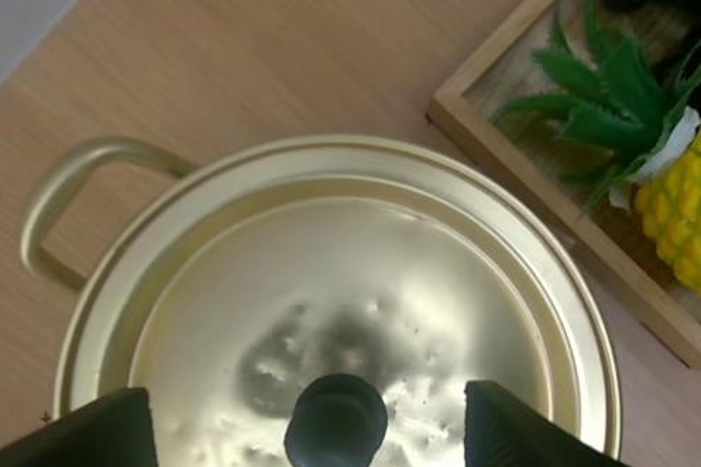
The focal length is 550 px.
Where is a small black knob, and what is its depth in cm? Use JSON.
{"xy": [334, 428], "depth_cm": 13.8}
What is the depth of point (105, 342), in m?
0.16
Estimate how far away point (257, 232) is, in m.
0.17
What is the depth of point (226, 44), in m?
0.24
